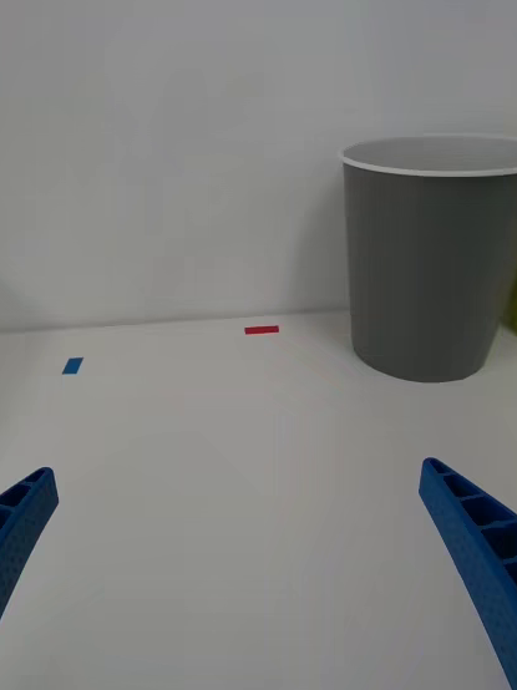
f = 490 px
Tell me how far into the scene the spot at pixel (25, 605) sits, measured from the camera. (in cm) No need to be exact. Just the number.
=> 32
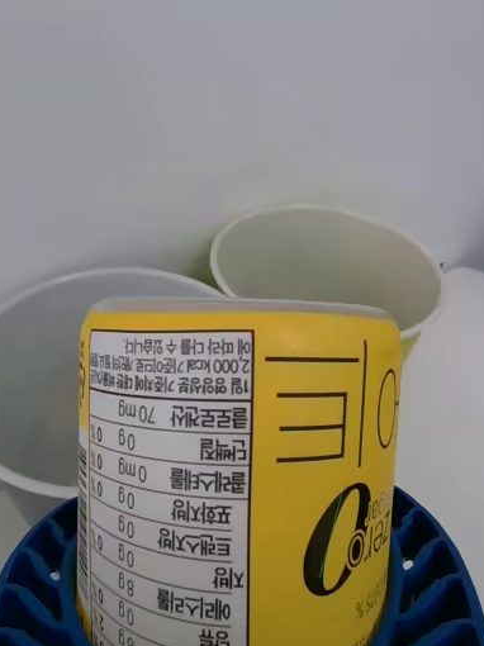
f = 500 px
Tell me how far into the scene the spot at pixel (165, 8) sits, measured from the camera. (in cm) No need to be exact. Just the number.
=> 33
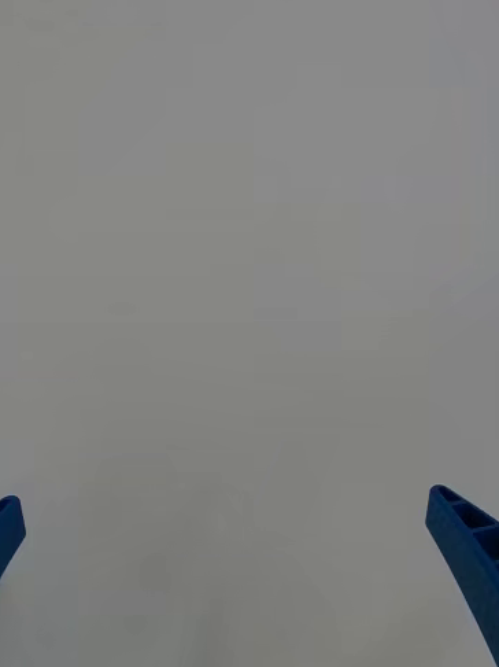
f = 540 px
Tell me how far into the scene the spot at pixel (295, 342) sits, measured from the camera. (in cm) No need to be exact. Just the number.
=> 26
